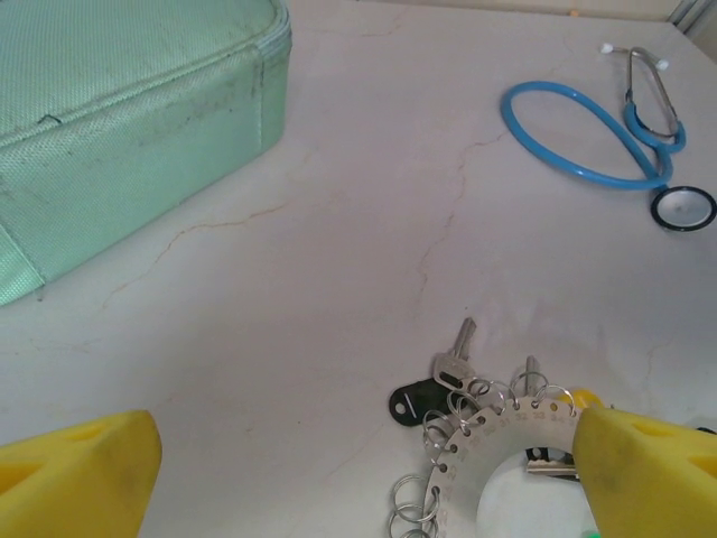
How far does the hand need to go straight ahead to be even with the silver key at 452,369?
Options: 11 in | 5 in | 3 in
5 in
fingers to the stethoscope how far
Options: 35 in | 16 in
16 in
Please report the left/right offset of the silver key at 452,369 from the gripper.
Options: 2 in right | 2 in left
2 in right
left or right for the black-tagged key at 411,400
Options: left | right
right
